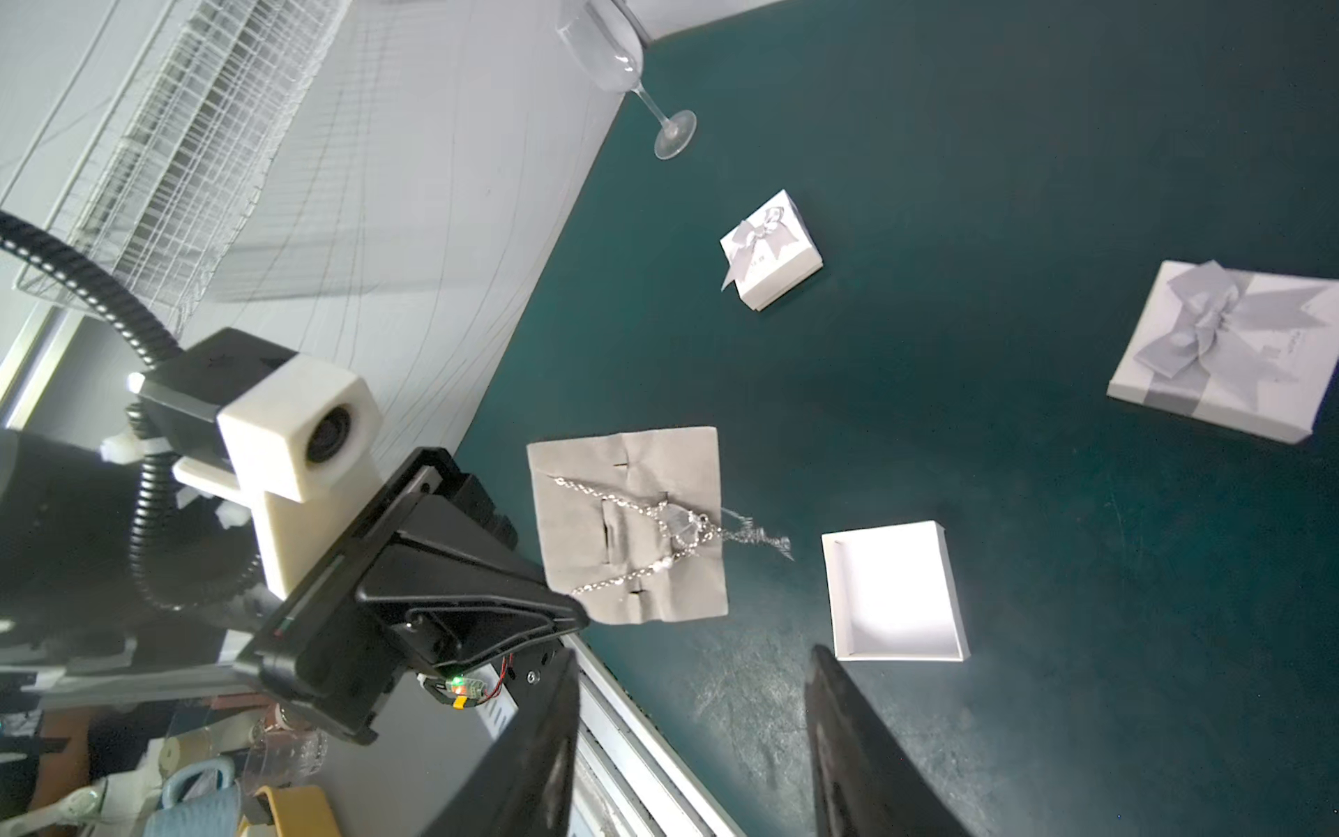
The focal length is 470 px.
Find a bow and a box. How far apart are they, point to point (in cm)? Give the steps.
Bow: at (1201, 350), depth ≈ 24.3 cm
Box: at (890, 577), depth ≈ 31.0 cm
Offset in the image plane ≈ 18.7 cm
Depth offset = 31.0 − 24.3 = 6.7 cm
Distance = √(offset in the image plane² + depth offset²) = √(18.7² + 6.7²) = 19.9 cm
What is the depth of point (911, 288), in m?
0.37
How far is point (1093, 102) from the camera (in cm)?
33.4
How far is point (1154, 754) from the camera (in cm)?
22.4
